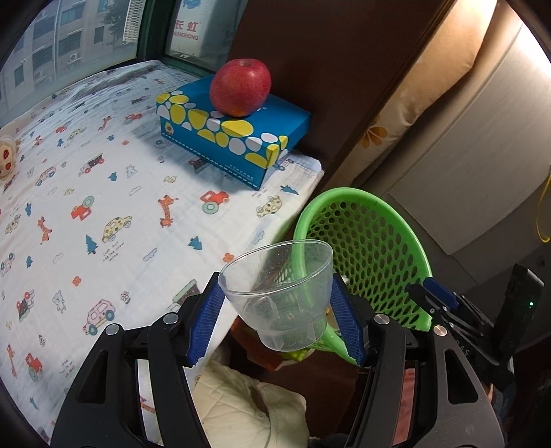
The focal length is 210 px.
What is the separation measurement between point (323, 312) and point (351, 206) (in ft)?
0.849

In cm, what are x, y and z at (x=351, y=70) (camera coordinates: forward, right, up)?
(25.9, 11.9, 24.4)

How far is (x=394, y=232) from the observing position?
0.347 metres

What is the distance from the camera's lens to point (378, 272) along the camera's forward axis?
38.7 cm

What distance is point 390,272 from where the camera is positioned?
14.34 inches

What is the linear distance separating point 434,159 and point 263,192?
496 millimetres

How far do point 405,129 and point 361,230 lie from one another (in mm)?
414

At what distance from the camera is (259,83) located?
0.233 metres

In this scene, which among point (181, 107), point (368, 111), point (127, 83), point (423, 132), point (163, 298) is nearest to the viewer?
point (163, 298)

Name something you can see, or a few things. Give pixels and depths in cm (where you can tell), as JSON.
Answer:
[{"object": "printed cloth", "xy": [103, 179], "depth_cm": 24.1}, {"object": "clear plastic cup", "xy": [281, 293]}]

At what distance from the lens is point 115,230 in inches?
8.50

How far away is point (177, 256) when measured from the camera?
0.751 ft

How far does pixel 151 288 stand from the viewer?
7.80 inches

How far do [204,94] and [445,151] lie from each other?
0.591 m

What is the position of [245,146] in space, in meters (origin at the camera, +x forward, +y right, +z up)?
(0.258, -0.041, 0.097)

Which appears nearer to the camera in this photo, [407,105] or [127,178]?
[127,178]

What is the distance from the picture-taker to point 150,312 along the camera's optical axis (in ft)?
0.605

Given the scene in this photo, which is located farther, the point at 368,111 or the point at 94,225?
the point at 368,111
